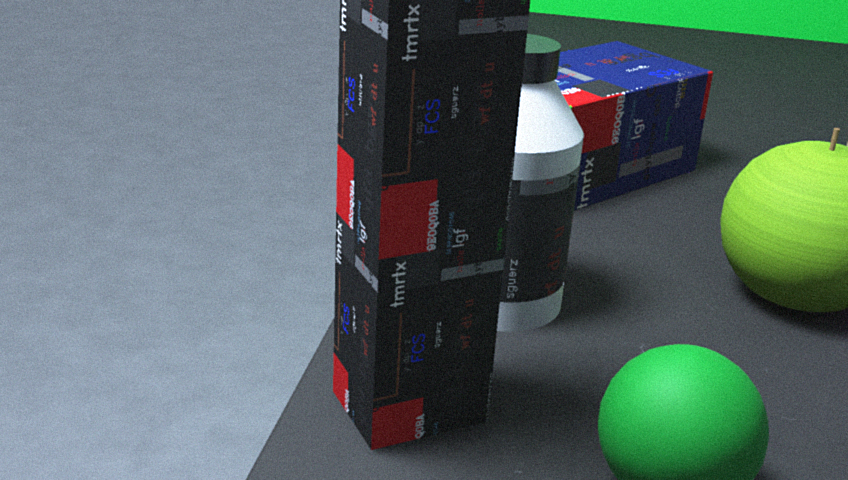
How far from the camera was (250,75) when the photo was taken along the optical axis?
121.99 inches

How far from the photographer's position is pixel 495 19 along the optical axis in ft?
1.04

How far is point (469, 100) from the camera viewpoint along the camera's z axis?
325 millimetres

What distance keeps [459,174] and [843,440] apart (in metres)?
0.19

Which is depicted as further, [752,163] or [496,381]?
[752,163]

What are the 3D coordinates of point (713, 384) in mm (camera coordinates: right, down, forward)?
(93, 47, 326)

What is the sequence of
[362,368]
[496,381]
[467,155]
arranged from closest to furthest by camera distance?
1. [467,155]
2. [362,368]
3. [496,381]

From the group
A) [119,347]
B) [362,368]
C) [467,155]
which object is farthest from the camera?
[119,347]

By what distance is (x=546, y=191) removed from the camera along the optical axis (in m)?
0.42

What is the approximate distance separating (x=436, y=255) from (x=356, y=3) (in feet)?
0.29

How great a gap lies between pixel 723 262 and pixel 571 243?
79 mm

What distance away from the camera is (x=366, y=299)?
0.35m

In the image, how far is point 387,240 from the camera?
0.33 m

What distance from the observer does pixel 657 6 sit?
968 mm

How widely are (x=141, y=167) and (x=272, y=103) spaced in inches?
22.25

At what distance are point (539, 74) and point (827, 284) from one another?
16.1 cm

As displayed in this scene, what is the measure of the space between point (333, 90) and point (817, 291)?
2.64 meters

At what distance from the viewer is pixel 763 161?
1.539 feet

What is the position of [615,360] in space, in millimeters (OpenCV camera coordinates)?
(82, 52, 436)

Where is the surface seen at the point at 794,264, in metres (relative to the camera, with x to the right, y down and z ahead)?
(0.164, 0.011, 0.447)

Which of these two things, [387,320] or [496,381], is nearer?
[387,320]

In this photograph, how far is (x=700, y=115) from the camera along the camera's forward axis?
0.62 meters
